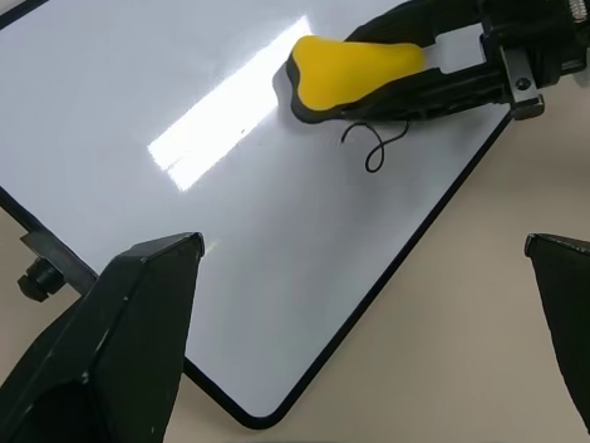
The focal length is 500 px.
- Okay, point [506, 108] versus the eraser at [345, 73]: which one's closer to the camera? Use a full sentence.
- Point [506, 108] and the eraser at [345, 73] differ in depth, and the closer of them is the eraser at [345, 73].
- Point [306, 0]: more than 60 centimeters from the lens or not?
- No
- Tell me the distance from the camera to point [362, 196]. Round it. Use a full sentence.
- Measured from the camera, point [362, 196] is 23 centimeters away.
